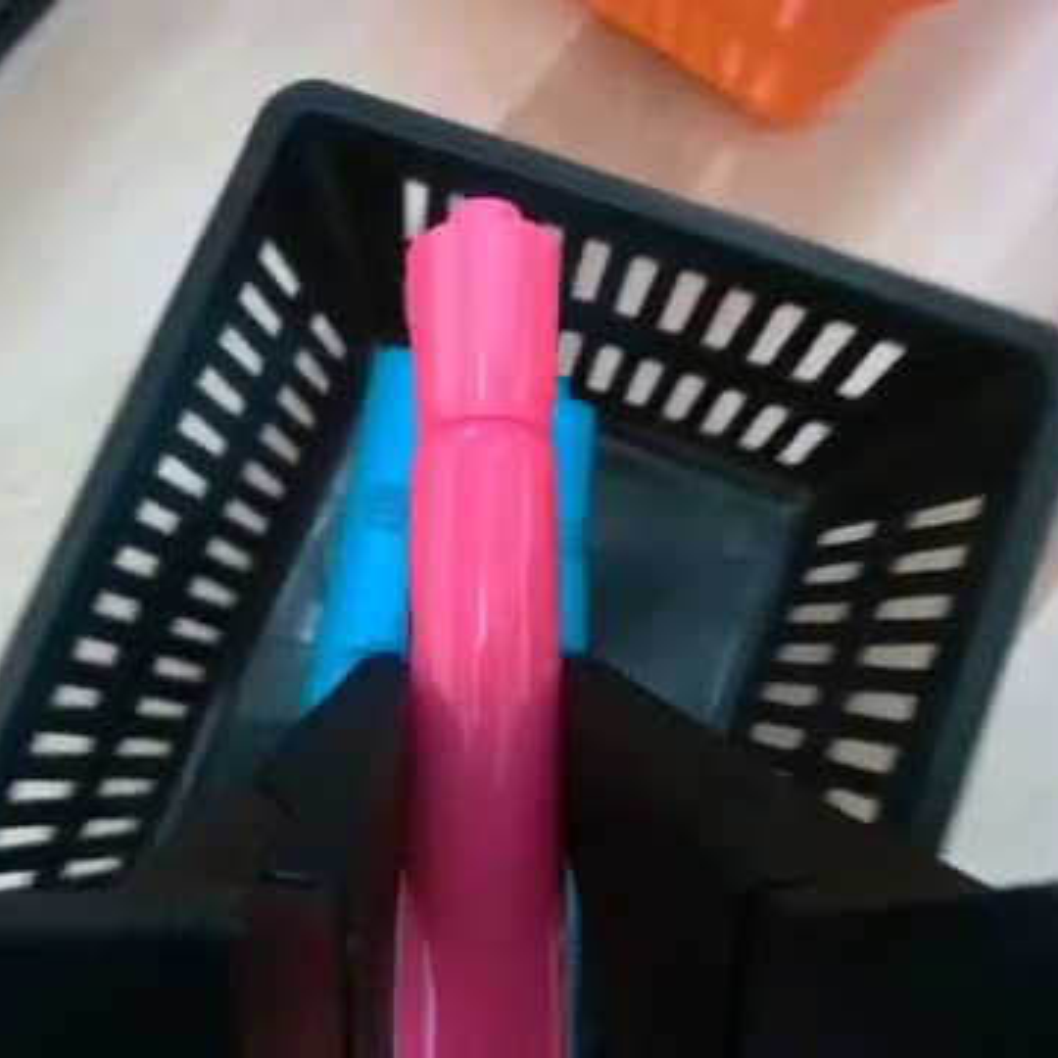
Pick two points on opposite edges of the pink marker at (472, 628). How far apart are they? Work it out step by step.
Physical size ≈ 1.5 cm
Edge pixels: (412, 628), (556, 628)
Apparent size = 556 − 412 = 144 px
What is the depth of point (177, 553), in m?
0.146
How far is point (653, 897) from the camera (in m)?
0.075
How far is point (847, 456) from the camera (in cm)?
15.4
